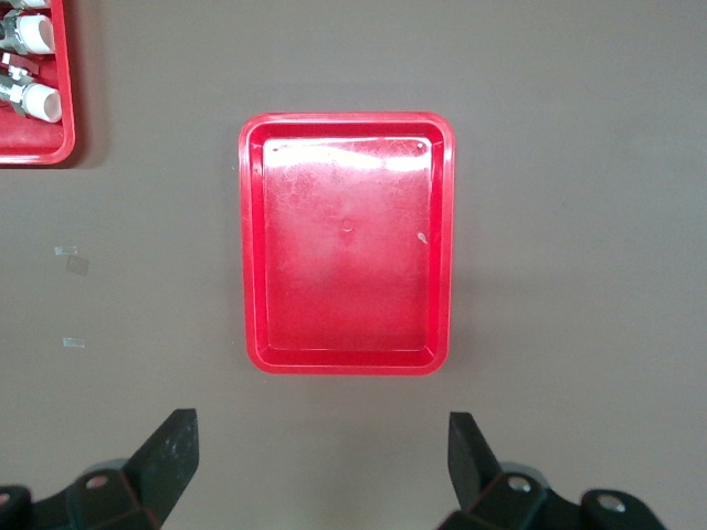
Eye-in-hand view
How much distance lies between point (630,497) and point (151,63), point to point, in centimeters? Reply in plain English. Answer: distance from point (630,497) to point (151,63) is roughly 63.2 centimeters
I want the one farther from the camera, point (630,497) or point (151,63). Reply in plain English. Answer: Depth comparison of point (630,497) and point (151,63): the farther is point (151,63).
Estimate, in the real 3D scene, the distance from point (271,69) to point (654,322). Give it in centimeters. Reply in plain English. Answer: Straight-line distance, point (271,69) to point (654,322): 60.3 centimeters.
